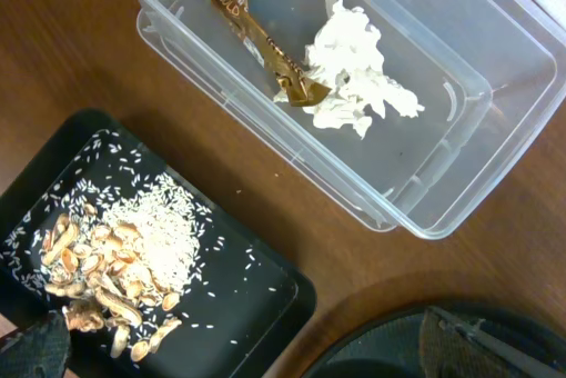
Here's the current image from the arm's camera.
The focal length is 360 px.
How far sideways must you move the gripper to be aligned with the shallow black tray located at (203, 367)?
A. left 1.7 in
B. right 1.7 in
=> A. left 1.7 in
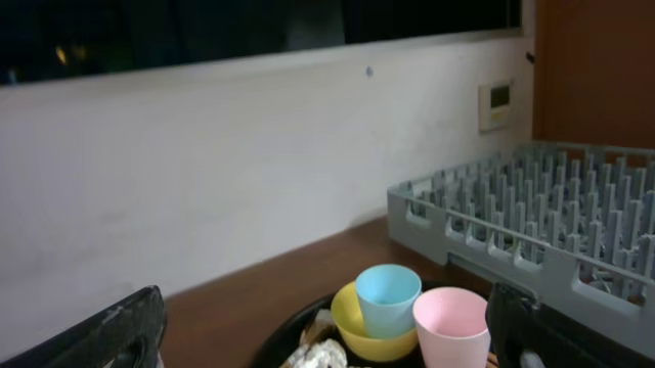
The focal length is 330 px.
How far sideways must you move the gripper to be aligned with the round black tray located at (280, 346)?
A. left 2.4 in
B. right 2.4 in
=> A. left 2.4 in
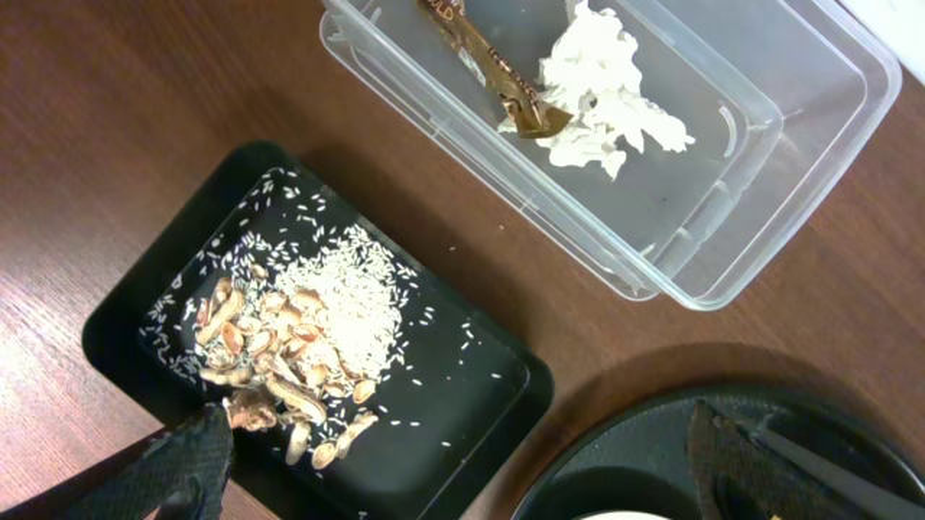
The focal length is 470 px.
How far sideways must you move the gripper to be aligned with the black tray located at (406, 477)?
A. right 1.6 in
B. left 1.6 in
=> B. left 1.6 in
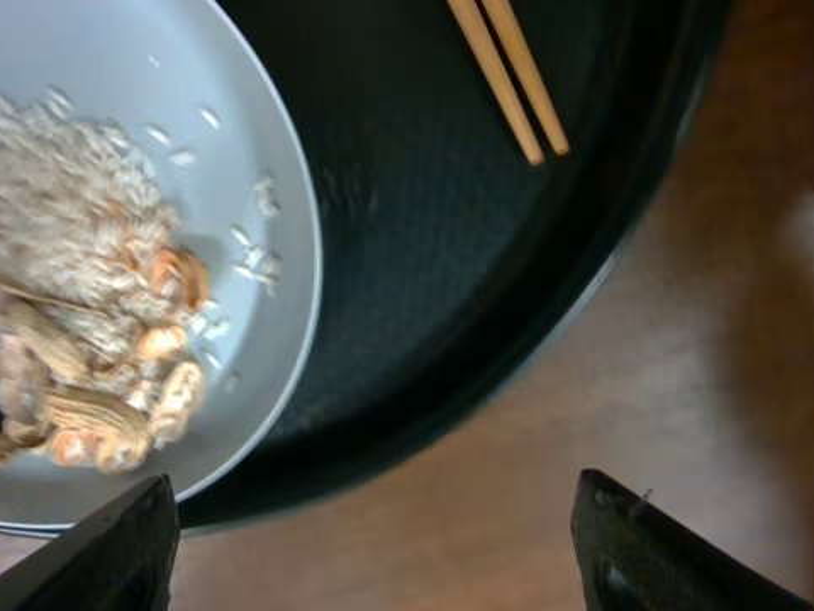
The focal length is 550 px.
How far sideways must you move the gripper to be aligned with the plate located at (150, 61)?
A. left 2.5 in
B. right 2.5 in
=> A. left 2.5 in
